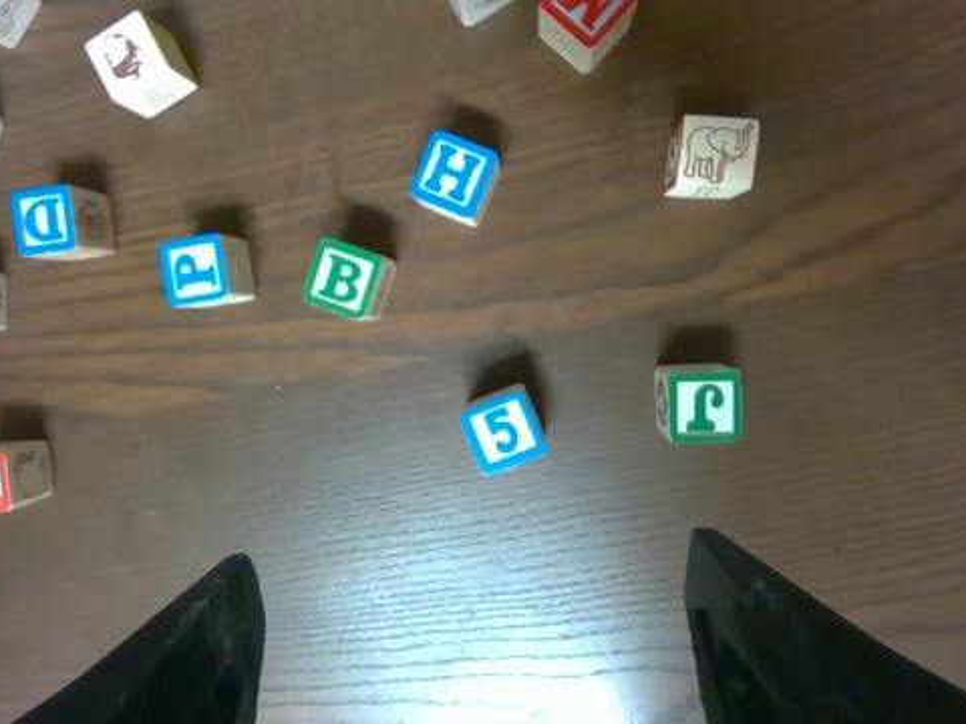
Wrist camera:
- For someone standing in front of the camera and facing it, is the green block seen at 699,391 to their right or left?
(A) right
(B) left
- B
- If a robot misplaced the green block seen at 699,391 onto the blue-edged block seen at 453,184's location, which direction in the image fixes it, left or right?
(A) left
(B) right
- B
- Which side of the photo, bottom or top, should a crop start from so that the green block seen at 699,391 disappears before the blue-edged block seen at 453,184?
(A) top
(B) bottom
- B
